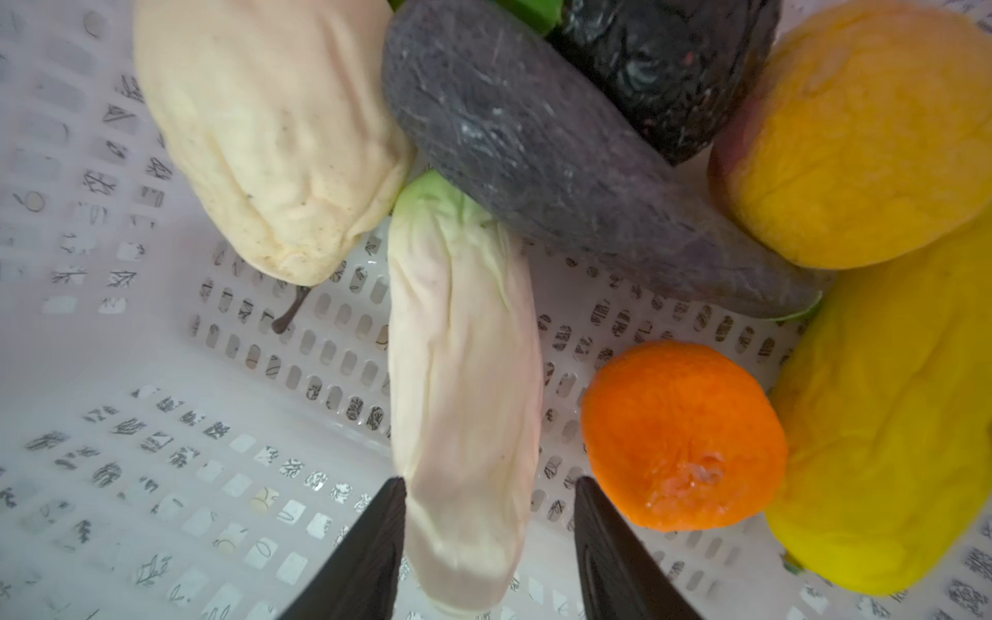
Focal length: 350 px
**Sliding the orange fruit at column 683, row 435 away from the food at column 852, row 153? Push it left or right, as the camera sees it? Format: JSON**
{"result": "left"}

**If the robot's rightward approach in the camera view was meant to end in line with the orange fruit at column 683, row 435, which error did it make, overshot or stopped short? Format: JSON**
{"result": "stopped short"}

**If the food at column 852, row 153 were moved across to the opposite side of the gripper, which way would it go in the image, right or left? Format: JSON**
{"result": "left"}

